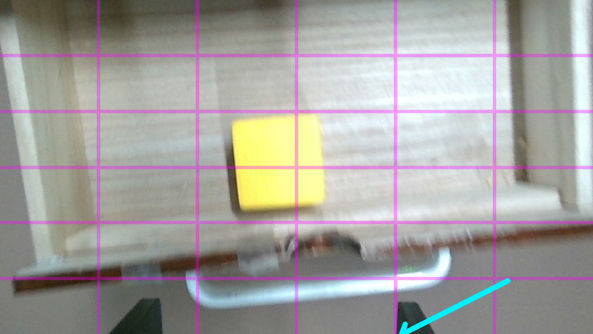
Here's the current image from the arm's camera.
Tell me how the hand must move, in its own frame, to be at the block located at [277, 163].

7 mm left, 52 mm up and 79 mm forward

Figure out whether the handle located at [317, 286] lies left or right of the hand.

right

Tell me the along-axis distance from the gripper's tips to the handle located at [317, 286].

about 135 mm

